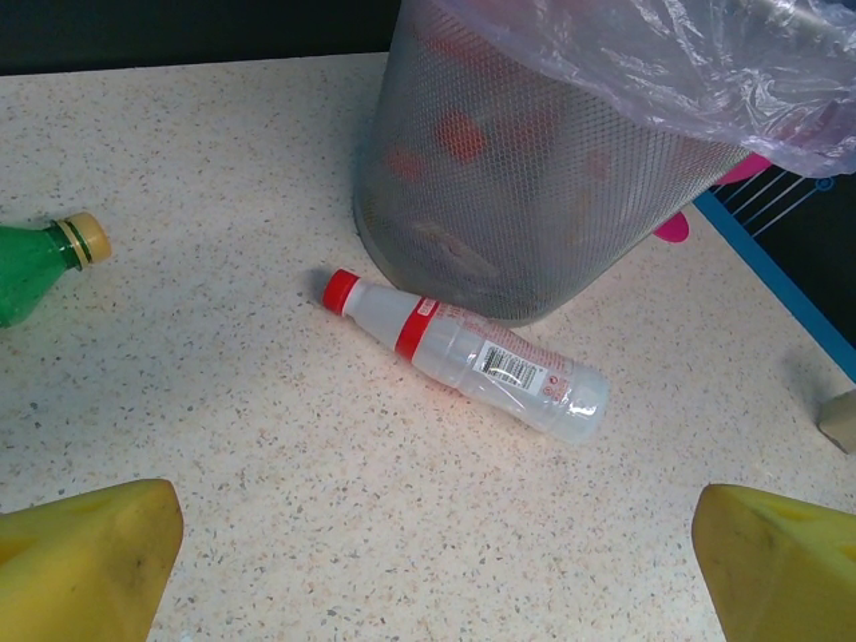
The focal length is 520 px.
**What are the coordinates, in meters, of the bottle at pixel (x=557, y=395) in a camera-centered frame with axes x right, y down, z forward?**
(0.084, 0.049, 0.340)

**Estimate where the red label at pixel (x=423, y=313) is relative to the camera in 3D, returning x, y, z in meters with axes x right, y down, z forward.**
(-0.003, -0.004, 0.352)

